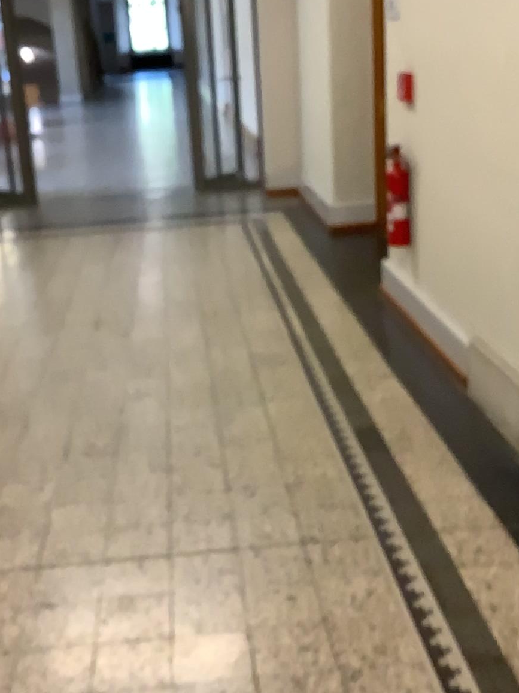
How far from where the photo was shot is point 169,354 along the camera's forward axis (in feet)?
15.8

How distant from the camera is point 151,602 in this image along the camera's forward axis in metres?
2.71

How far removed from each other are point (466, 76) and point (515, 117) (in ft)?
1.82

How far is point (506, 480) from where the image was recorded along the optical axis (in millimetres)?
3305

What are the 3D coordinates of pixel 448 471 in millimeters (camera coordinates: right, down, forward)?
(647, 430, 3394)

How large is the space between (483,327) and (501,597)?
1.42 m

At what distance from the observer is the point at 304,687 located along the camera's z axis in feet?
7.69

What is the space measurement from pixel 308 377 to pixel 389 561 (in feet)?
5.34

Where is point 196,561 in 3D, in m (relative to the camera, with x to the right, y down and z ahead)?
(-0.19, 0.64, 2.91)

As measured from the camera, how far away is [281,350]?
4.79 meters

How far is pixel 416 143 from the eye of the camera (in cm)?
465

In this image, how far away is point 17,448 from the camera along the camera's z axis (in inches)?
149

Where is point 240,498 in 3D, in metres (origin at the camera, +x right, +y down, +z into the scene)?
(-0.06, 0.51, 3.29)

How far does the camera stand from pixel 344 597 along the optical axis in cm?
270

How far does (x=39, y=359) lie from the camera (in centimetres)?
481
